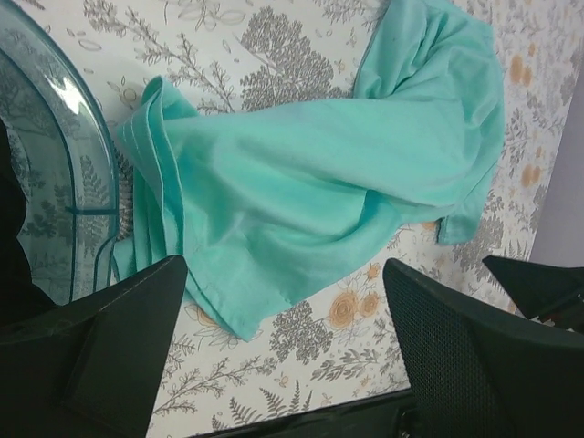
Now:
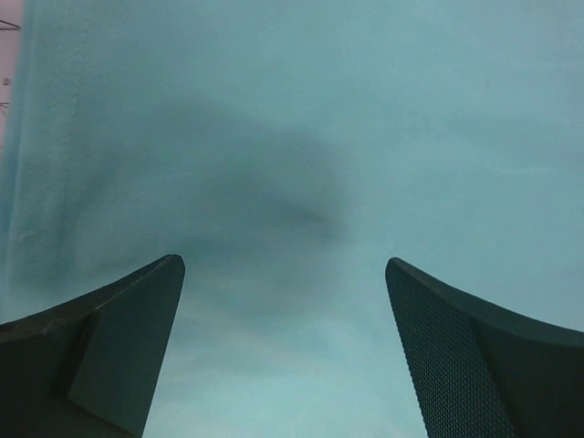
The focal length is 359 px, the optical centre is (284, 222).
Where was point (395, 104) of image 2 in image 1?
out of view
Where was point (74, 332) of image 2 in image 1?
on the gripper
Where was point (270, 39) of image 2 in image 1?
out of view
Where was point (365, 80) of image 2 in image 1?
out of view
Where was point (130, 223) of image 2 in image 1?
out of view
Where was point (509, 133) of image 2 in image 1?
out of view
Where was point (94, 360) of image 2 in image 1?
on the gripper
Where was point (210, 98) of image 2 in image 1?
out of view
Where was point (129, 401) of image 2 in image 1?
on the gripper
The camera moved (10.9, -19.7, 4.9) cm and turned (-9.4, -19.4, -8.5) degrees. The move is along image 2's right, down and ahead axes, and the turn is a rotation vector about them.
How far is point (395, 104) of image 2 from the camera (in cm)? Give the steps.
Match in image 1: out of view, so can't triangulate
Estimated depth ≈ 16.2 cm
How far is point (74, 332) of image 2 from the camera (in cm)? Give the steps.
Match in image 1: it moves with the camera, so can't triangulate
Estimated depth ≈ 7.5 cm
